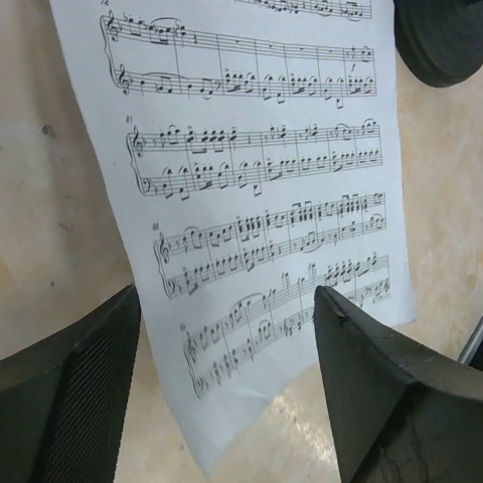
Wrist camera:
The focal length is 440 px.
1. Tell me the along-axis distance from the gripper's tips to the sheet-music page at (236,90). Reply in plain English.
11.2 cm along the approach axis.
2. gripper axis vs the sheet-music page: inside 3 cm?
yes
